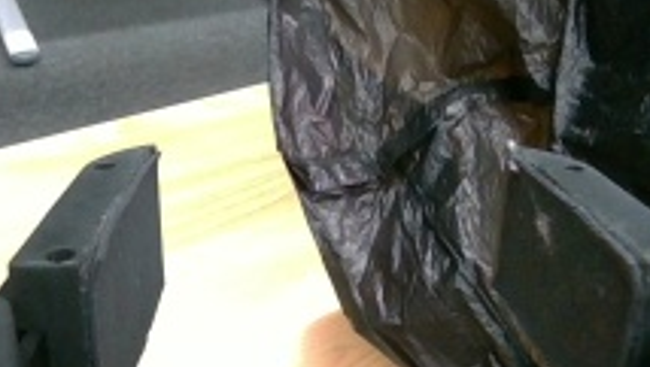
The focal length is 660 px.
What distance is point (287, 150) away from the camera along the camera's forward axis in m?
0.182

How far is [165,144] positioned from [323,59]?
0.986ft

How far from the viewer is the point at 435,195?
0.177 metres

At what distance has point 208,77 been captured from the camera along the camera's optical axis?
1.570 metres

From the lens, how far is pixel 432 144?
0.184 meters

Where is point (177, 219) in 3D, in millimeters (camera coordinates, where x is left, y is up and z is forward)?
(98, -24, 430)

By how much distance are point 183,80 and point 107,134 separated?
3.645ft

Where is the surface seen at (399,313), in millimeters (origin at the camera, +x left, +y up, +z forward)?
(-18, -32, 168)

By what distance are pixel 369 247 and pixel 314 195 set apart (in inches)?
0.80

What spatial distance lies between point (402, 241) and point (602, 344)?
9.8 centimetres

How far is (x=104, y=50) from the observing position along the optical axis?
1.573m

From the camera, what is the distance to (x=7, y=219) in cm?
40.1

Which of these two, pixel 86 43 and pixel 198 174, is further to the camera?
pixel 86 43

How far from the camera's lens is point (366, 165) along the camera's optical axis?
19.2 centimetres

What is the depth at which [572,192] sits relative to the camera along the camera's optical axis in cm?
8.9

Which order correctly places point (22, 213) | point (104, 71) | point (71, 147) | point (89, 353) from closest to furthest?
point (89, 353) → point (22, 213) → point (71, 147) → point (104, 71)

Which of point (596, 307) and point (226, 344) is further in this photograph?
point (226, 344)

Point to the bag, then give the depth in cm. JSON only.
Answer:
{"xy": [472, 147], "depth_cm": 18.1}
